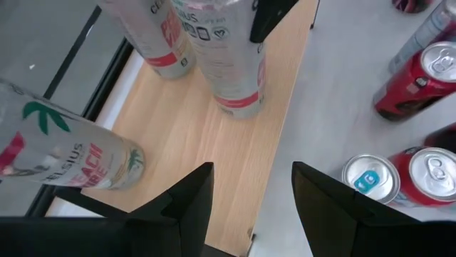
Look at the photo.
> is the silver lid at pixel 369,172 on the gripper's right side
Yes
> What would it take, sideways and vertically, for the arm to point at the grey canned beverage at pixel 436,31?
25.8 cm right; 7.6 cm up
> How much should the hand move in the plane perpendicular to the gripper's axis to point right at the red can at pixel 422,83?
22.1 cm right; 1.5 cm up
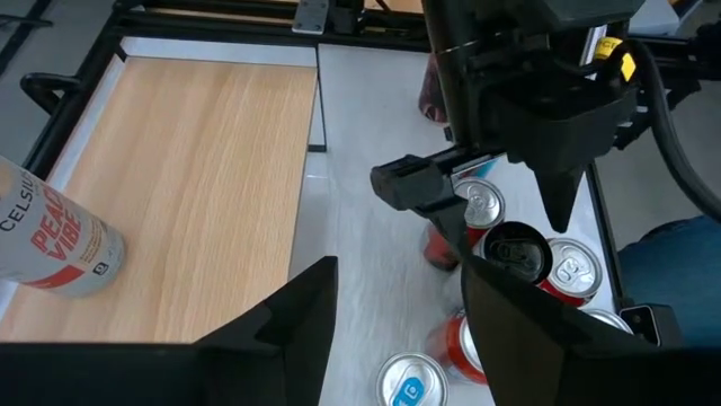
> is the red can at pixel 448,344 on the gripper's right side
Yes
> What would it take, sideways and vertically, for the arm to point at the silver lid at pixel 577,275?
17.4 cm right; 10.7 cm down
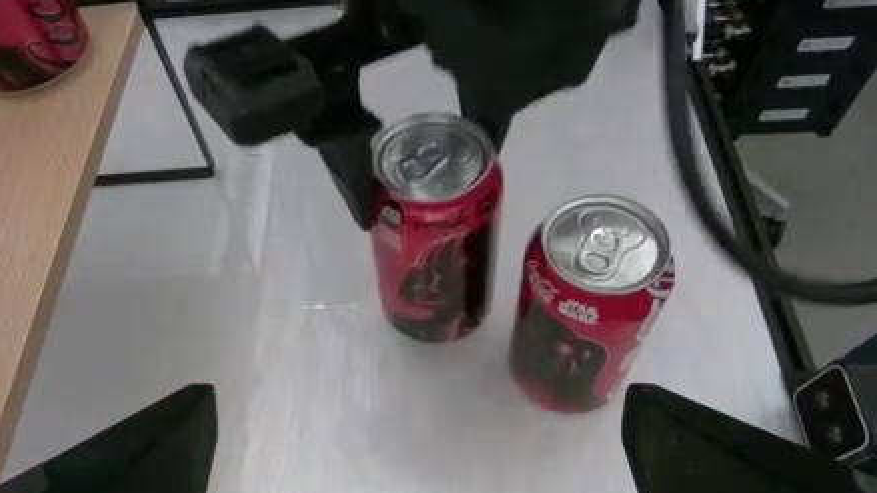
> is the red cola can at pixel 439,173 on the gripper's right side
Yes
